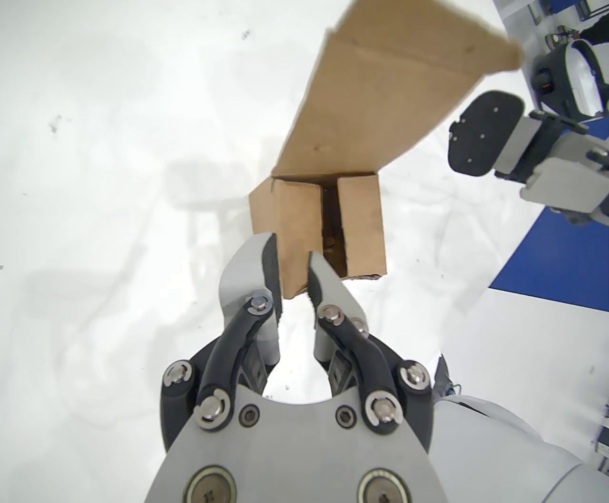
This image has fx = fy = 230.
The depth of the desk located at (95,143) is 0.166 m.
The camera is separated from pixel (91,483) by 0.182 m.
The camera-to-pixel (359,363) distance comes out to 0.069 m.
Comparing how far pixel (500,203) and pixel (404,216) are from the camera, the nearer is pixel (404,216).
